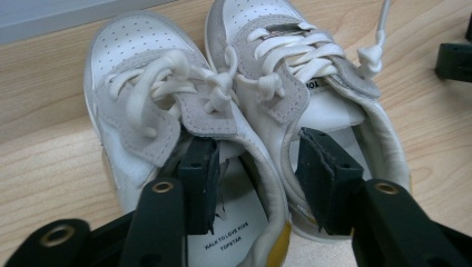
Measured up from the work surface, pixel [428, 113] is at 0 mm.
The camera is 151 mm above the work surface.
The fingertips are 41 mm off the work surface.
